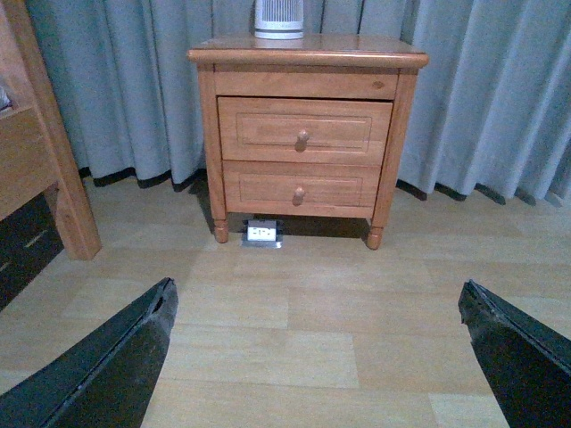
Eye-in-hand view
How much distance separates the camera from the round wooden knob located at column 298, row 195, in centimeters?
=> 85.4 cm
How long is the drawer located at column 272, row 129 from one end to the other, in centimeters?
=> 37.2 cm
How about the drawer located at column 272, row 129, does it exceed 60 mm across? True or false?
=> true
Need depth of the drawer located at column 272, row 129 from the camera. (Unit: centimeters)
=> 79.9 cm
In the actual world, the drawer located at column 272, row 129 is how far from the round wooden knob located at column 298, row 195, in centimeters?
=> 16.6 cm
